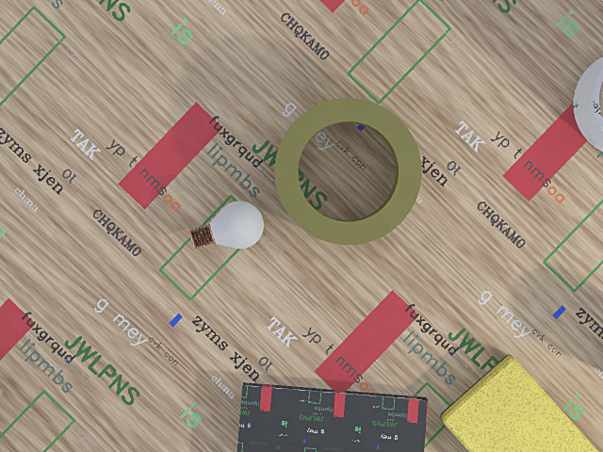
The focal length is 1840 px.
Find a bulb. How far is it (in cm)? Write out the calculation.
Pixel: (231, 227)
Opposite edges: (226, 205), (226, 245)
Span in pixels = 245 - 205 = 40 px
Real span ~ 3.0 cm
Depth = focal length * real span / span in pixels = 1840 * 3.0 / 40 = 138.0 cm
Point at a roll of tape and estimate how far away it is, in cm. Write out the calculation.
Pixel: (399, 192)
Opposite edges: (275, 171), (421, 171)
Span in pixels = 421 - 275 = 146 px
Real span ~ 11.0 cm
Depth = focal length * real span / span in pixels = 1840 * 11.0 / 146 = 138.6 cm
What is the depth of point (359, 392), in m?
1.440
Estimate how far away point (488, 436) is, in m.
1.413
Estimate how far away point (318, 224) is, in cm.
138.9
